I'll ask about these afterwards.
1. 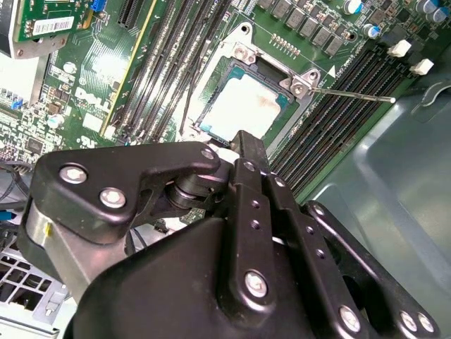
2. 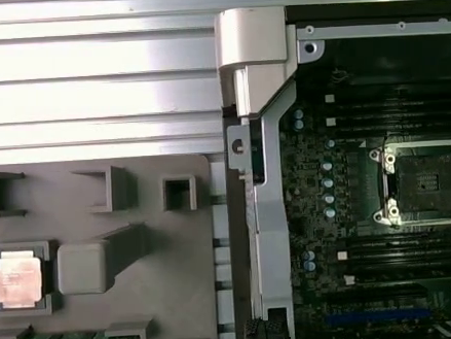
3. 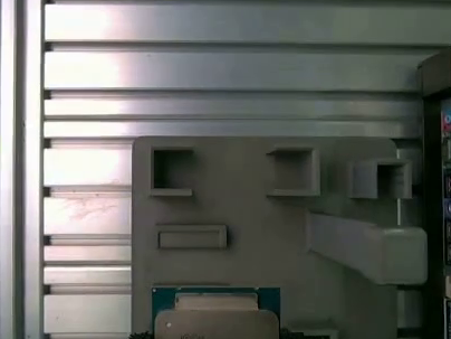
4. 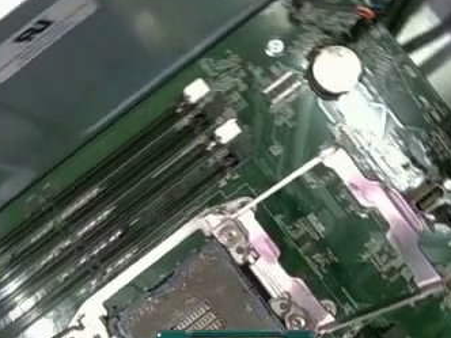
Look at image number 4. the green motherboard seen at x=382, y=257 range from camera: 23 centimetres
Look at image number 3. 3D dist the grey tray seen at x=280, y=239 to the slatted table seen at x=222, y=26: 18 centimetres
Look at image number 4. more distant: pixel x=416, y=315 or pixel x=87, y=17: pixel x=416, y=315
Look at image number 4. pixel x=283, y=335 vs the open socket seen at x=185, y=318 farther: the open socket seen at x=185, y=318
